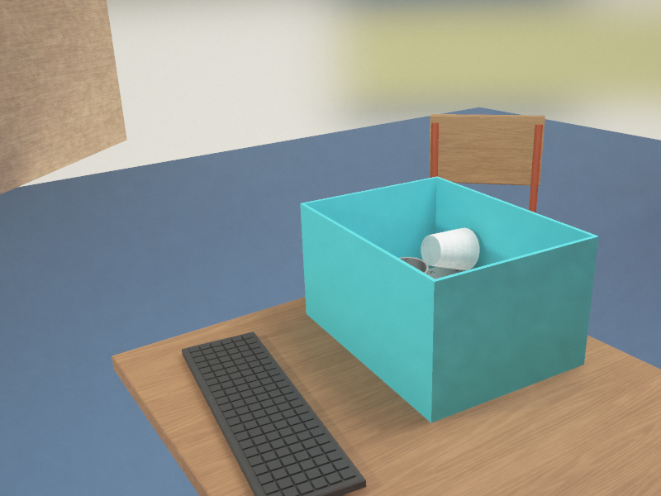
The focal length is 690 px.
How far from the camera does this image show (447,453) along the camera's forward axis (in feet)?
2.997

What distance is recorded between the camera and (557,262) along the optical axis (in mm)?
998

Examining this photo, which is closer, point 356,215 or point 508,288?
point 508,288

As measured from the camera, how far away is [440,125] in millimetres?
2622

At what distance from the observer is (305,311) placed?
1.317 metres

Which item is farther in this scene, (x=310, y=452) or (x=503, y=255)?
(x=503, y=255)

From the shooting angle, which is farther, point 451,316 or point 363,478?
point 451,316

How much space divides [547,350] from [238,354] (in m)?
0.493

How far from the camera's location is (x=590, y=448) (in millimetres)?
912

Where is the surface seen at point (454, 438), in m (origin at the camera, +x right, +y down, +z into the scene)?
(0.170, 0.261, 0.942)

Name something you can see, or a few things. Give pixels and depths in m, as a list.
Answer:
- keyboard [269,422]: 0.964 m
- cup [451,249]: 1.229 m

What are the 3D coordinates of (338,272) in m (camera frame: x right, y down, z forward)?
(0.013, 0.041, 1.145)

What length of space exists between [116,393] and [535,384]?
70.41 inches

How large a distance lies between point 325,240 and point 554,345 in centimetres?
40.1

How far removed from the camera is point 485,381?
1.004m

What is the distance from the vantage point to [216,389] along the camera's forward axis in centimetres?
104.5

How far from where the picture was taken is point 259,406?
1.001 metres

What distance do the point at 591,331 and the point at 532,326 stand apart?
1.895 meters
